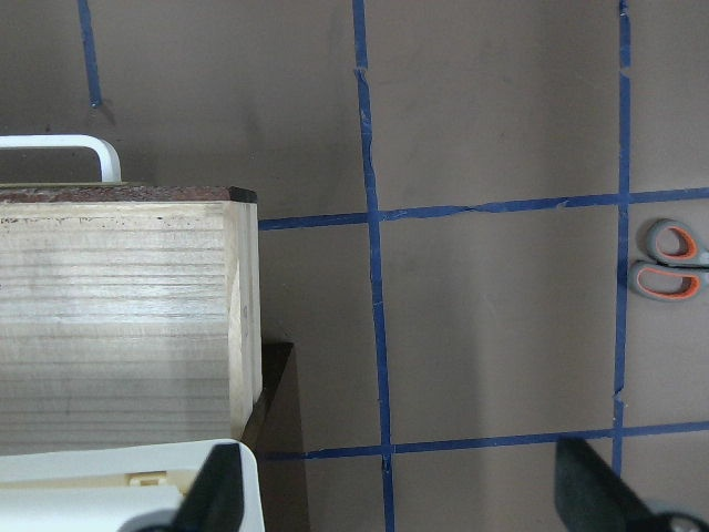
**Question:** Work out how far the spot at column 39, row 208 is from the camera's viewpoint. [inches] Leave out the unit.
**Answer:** 14.4

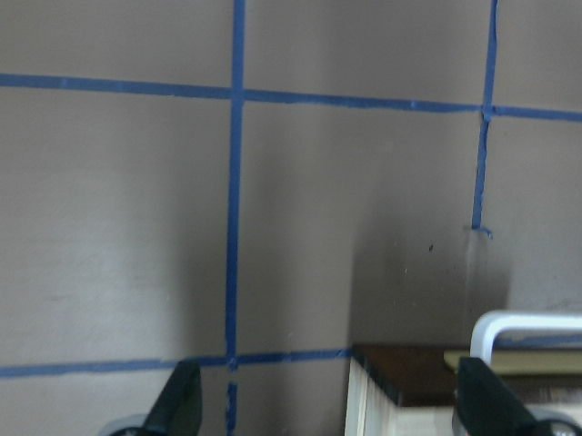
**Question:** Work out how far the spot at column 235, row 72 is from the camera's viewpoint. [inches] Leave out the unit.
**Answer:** 14.5

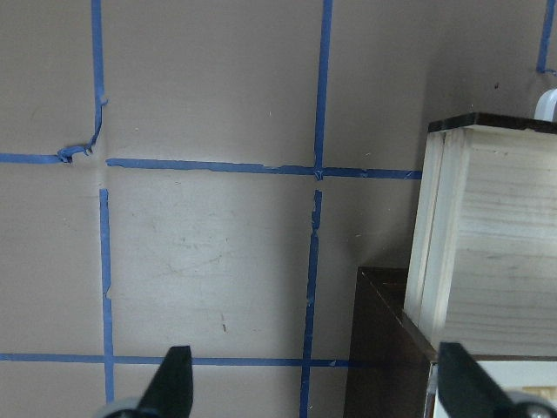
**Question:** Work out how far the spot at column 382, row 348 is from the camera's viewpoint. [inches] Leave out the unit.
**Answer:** 15.3

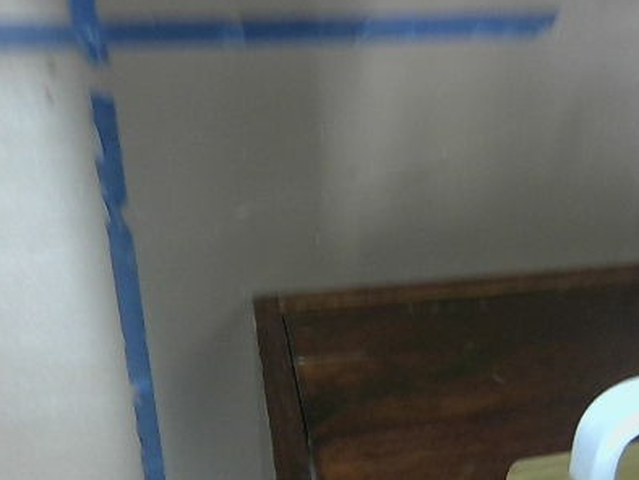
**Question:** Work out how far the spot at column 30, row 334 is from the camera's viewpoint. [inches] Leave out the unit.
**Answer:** 13.2

